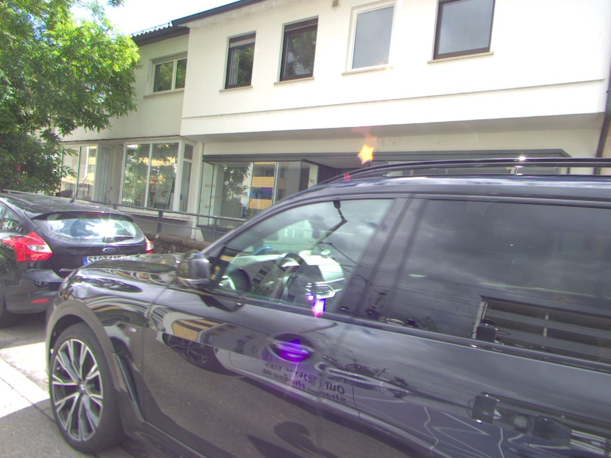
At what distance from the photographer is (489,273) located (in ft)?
4.22

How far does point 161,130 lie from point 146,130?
0.79 meters

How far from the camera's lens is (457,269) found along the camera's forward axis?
4.32ft

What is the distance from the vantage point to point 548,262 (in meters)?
1.21

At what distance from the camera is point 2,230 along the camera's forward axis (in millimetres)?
4467

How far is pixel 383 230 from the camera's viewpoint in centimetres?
149

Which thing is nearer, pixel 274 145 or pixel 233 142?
pixel 274 145

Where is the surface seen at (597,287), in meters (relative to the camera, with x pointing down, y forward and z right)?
(0.18, 1.15, 0.94)

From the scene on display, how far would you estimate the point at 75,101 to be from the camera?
436 inches

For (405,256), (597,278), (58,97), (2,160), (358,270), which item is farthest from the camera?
(58,97)

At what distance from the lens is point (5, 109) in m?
9.54

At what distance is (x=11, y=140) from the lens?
11354mm

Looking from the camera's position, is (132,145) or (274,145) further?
(132,145)

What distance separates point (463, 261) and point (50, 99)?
12.5 meters

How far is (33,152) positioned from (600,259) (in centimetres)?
1290

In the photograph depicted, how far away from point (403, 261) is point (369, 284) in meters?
1.79

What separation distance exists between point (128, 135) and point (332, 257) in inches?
533

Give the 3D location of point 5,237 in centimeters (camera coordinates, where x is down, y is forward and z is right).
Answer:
(10, 432, -327)

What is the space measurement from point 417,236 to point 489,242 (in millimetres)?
249

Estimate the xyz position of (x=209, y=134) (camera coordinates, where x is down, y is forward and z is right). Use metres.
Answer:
(-2.50, 10.62, -2.63)

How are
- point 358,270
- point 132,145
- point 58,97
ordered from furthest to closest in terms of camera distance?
point 132,145, point 58,97, point 358,270

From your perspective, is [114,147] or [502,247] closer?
[502,247]

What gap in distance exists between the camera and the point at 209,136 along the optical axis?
1079 centimetres
